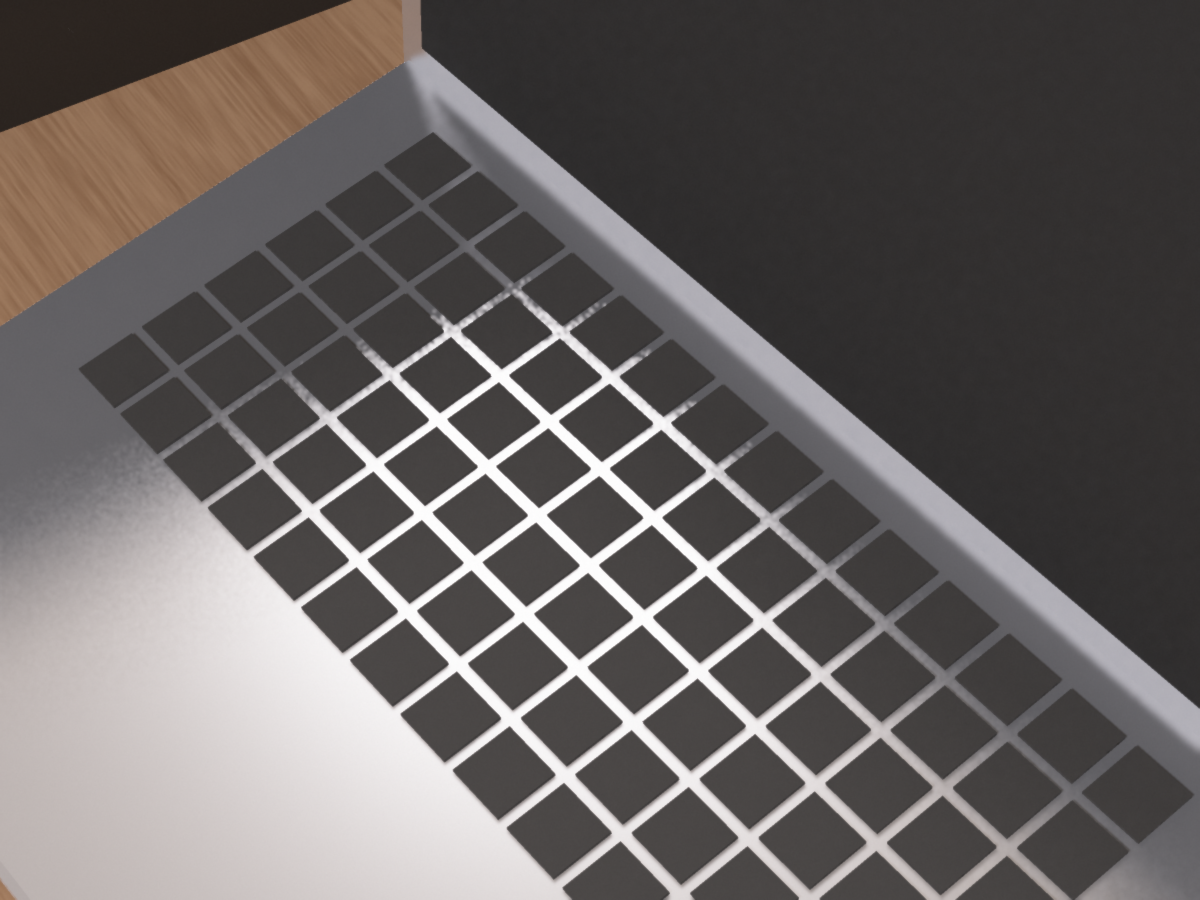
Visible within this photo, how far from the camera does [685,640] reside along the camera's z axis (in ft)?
1.88

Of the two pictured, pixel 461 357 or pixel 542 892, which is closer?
pixel 542 892

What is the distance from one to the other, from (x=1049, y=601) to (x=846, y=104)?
119 millimetres

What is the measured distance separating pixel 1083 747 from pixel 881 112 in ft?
0.46

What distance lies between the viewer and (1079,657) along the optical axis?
0.56 meters

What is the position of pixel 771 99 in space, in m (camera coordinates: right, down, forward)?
(0.037, -0.076, 0.562)

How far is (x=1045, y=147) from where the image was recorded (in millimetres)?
496

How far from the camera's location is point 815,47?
54.0cm

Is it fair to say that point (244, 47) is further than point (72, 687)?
Yes

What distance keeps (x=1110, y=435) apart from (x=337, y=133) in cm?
24.4

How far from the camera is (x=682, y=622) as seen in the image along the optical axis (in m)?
0.58

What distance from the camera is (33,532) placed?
2.005ft

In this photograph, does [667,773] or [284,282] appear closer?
[667,773]

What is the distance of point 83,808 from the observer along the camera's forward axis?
22.28 inches

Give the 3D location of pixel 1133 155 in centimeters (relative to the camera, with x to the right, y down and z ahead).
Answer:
(9.8, -5.4, 47.7)

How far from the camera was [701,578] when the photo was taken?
0.58 m

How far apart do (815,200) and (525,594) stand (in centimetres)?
11.0
